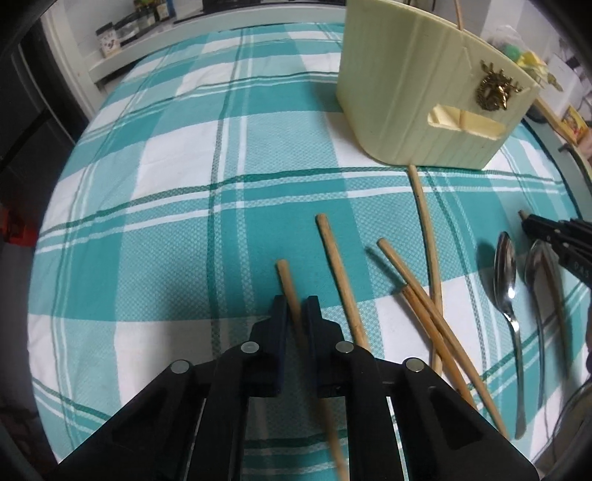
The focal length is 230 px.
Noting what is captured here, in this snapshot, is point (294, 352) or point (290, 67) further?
point (290, 67)

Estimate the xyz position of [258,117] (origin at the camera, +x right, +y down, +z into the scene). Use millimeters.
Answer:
(-34, -119, 188)

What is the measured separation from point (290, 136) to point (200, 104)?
0.12 m

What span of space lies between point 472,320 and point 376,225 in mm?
99

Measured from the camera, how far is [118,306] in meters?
0.12

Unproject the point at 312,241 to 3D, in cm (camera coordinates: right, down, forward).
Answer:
(1.1, -0.2, 14.0)

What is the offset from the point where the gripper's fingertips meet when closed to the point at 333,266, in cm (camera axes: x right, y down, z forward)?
(2.3, -2.2, 0.2)

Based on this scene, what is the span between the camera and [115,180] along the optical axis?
0.540 ft

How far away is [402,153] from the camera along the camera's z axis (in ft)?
0.50

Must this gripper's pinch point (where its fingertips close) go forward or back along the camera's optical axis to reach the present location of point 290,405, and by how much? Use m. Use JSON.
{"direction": "back", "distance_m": 0.028}

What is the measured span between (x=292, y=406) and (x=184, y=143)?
220 mm

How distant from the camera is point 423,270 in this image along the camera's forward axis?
132mm

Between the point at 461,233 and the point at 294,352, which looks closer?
the point at 294,352

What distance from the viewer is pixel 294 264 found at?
0.14 metres

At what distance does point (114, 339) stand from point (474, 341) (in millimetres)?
249

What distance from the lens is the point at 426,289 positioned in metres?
0.13

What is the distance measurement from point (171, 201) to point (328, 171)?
12.0 cm

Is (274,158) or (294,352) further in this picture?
(274,158)

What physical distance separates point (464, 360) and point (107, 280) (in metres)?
0.25

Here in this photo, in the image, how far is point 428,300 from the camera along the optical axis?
11.3 centimetres

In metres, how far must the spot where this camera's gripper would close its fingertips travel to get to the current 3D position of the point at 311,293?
0.01

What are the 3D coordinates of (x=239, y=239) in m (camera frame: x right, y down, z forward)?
(-0.034, -0.003, 0.140)

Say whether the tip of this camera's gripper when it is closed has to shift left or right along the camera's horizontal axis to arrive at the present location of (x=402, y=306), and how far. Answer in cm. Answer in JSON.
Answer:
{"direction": "right", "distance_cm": 6.6}

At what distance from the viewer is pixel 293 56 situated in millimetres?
255

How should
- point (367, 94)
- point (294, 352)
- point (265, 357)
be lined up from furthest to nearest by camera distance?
point (367, 94), point (294, 352), point (265, 357)

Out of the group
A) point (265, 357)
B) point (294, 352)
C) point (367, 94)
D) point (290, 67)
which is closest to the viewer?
point (265, 357)

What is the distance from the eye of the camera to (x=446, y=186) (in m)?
0.16
